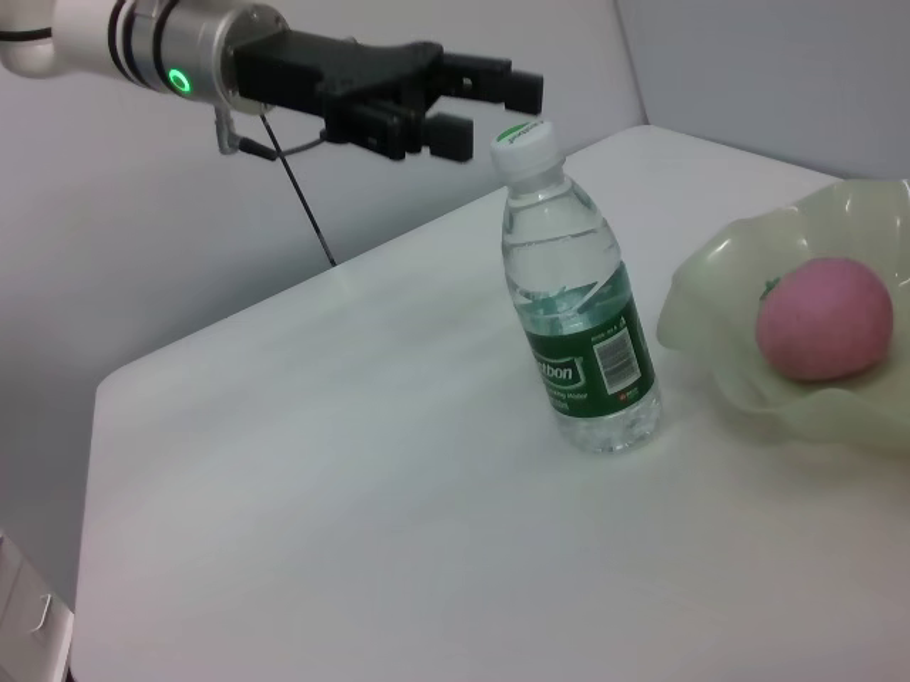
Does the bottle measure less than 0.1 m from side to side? yes
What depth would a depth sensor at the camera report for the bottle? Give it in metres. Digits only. 0.410
